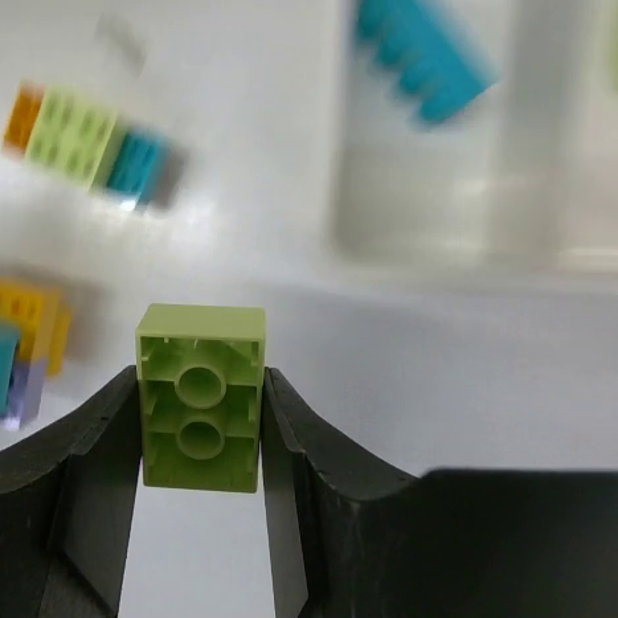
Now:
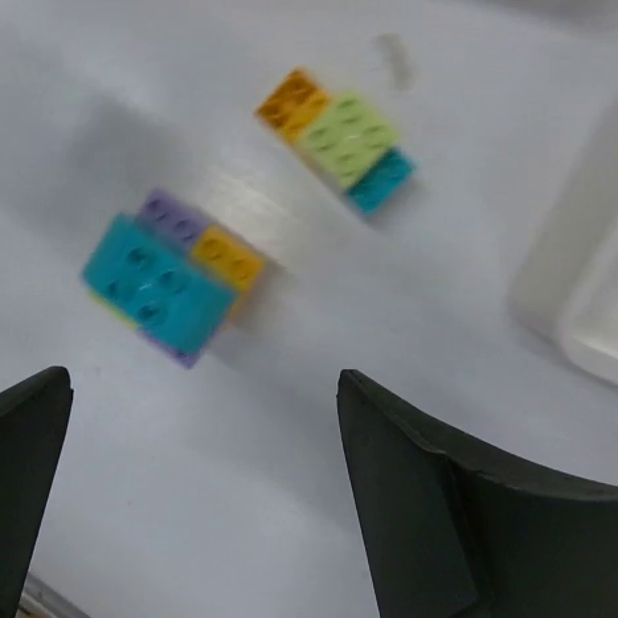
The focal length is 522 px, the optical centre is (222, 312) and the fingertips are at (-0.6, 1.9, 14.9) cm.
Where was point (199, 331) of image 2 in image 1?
out of view
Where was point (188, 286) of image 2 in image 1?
out of view
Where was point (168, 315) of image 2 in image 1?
out of view
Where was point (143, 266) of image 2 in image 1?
out of view
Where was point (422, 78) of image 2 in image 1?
[155, 50]
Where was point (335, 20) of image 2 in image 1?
[49, 23]
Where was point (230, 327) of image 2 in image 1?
[65, 364]
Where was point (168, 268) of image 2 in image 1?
out of view
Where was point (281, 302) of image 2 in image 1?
[106, 319]
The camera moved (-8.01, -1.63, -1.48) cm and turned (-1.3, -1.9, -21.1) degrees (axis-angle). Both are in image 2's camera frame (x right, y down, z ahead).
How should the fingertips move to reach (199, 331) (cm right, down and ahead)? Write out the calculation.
Same point in image 1: out of view, so can't triangulate
Estimated depth ~ 21.6 cm
Right of the camera = (x - centre x) * depth / focal length = (199 - 222) * 21.6 / 522 = -1.0 cm
Down from the camera = (y - centre y) * depth / focal length = (331 - 312) * 21.6 / 522 = 0.8 cm
Offset = (right, down, depth) - fingertips = (-1.0, 0.8, 21.6) - (-0.6, 1.9, 14.9) = (-0.4, -1.1, 6.7) cm
Is that point where the fingertips would close? no
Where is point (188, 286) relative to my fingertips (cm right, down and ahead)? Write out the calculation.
Same point in image 1: out of view, so can't triangulate
Estimated depth ~ 20.6 cm
Right of the camera = (x - centre x) * depth / focal length = (188 - 222) * 20.6 / 522 = -1.3 cm
Down from the camera = (y - centre y) * depth / focal length = (286 - 312) * 20.6 / 522 = -1.0 cm
Offset = (right, down, depth) - fingertips = (-1.3, -1.0, 20.6) - (-0.6, 1.9, 14.9) = (-0.7, -2.9, 5.7) cm
Is that point where the fingertips would close? no
